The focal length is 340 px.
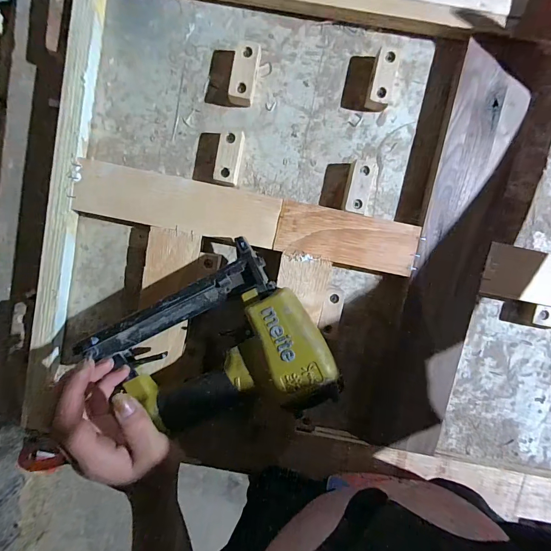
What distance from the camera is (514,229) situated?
35.2cm

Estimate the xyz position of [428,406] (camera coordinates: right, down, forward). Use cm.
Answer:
(16.1, 13.7, 35.5)

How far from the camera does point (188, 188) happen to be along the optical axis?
0.344m

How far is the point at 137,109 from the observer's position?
1.126 ft

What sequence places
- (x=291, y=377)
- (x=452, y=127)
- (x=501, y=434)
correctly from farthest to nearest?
(x=501, y=434), (x=452, y=127), (x=291, y=377)

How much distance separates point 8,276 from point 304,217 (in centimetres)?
34.0

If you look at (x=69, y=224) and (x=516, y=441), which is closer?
(x=69, y=224)

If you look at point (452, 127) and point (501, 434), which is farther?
point (501, 434)

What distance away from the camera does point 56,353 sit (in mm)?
361

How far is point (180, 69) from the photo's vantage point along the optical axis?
0.336 meters

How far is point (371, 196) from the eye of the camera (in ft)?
1.154

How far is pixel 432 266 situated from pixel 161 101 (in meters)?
0.319

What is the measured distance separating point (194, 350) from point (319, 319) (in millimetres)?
135

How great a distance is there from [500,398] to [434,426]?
0.085 meters

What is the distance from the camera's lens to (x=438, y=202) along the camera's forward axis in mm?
333

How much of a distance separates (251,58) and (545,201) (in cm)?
33.0

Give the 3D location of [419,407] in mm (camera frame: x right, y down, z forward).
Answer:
(152, 138, 357)

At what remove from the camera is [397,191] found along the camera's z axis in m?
0.352

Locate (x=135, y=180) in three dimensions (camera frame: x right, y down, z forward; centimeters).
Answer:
(-13.8, -9.3, 33.5)

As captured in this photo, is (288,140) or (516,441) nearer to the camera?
(288,140)

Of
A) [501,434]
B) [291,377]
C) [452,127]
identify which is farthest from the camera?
[501,434]

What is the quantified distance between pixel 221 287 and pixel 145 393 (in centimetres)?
12.3

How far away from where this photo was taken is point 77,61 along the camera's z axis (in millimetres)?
315
